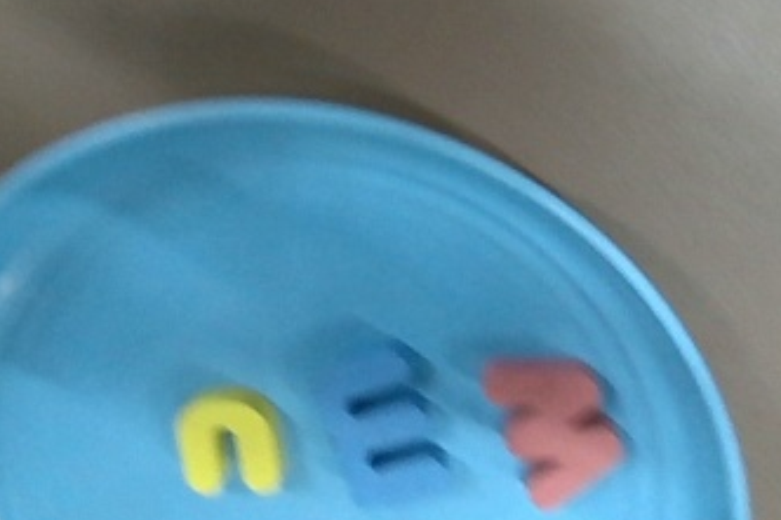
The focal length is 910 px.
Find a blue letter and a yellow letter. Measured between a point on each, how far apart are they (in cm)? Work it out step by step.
Blue letter: pixel (394, 436), depth ≈ 20.4 cm
Yellow letter: pixel (236, 434), depth ≈ 21.0 cm
Gap in the image plane ≈ 3.6 cm
Depth gap = 21.0 − 20.4 = 0.6 cm
Straight-line distance = √(gap in the image plane² + depth gap²) = √(3.6² + 0.6²) = 3.6 cm
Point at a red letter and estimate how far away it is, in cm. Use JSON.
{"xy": [558, 424], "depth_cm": 19.5}
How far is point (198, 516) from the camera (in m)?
0.220
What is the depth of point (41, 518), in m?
0.225
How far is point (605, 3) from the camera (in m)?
0.183
